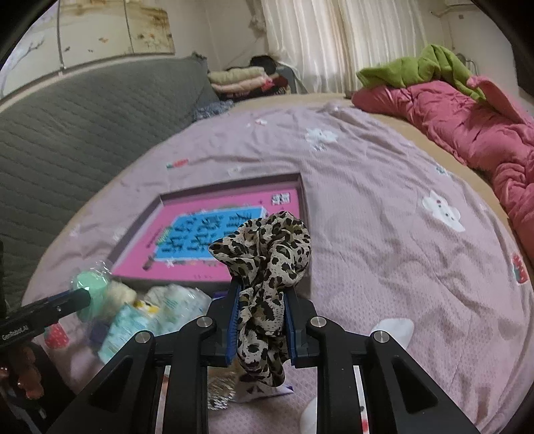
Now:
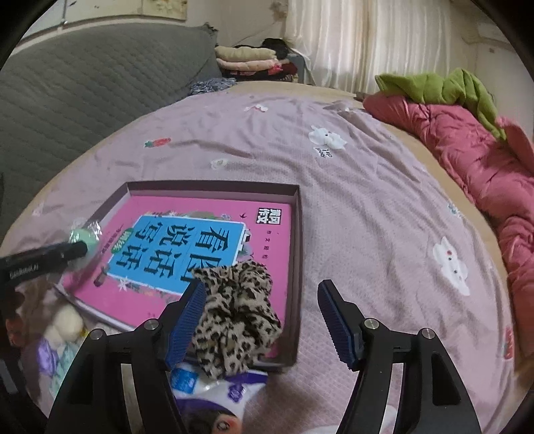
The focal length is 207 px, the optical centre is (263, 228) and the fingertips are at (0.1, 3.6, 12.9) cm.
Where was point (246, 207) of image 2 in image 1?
[261, 196]
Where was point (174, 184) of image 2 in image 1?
[201, 189]
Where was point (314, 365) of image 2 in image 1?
[330, 289]
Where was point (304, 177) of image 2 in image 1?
[305, 168]
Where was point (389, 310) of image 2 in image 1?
[387, 247]
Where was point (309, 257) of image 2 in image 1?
[315, 218]
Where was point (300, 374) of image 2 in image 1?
[320, 296]
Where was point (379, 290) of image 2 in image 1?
[376, 234]
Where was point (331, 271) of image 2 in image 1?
[333, 225]
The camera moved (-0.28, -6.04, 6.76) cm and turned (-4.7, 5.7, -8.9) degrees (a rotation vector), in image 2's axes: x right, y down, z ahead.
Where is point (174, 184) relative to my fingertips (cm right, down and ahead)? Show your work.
Match in image 1: (201, 189)
Lens distortion: small
Corrected for the turn = (201, 189) rotated by (4.7, -5.7, 8.9) degrees = (185, 158)
Shift in y = 158 - 184 = -26 px
Pixels from centre = 158 - 228 = -70 px
Depth = (focal length × move down - pixels from centre × move ahead) / shift = (207 × (-6.04) - (-70) × 6.76) / (-26) = (-1250.28 - (-473.2)) / (-26) = -777.08 / (-26) = 29.9 cm
Right of the camera ≈ -14.0 cm
Down from the camera ≈ -7.0 cm
Offset = (right, down, depth) - fingertips = (-14.0, -7.0, 29.9) - (0.1, 3.6, 12.9) = (-14.1, -10.6, 17.0) cm
Is that point where the fingertips would close? no
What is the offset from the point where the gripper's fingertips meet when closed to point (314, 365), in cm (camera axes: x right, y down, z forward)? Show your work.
Match in image 1: (330, 289)
Lens distortion: too large to triangulate
Depth by eye ≈ 14.1 cm
Right of the camera ≈ 4.2 cm
Down from the camera ≈ 11.4 cm
Offset = (right, down, depth) - fingertips = (4.2, 11.4, 14.1) - (0.1, 3.6, 12.9) = (4.1, 7.8, 1.2) cm
Is that point where the fingertips would close? no
